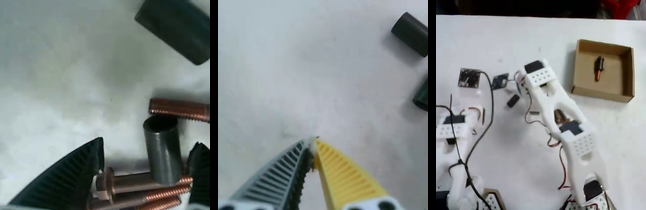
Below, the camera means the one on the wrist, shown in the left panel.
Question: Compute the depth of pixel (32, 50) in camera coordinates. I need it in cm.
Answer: 12.7 cm

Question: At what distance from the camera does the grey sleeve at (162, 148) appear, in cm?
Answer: 12.7 cm

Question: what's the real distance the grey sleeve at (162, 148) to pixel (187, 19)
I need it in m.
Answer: 0.068 m

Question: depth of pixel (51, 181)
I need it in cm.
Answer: 9.5 cm

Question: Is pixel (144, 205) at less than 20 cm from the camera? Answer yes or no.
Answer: yes

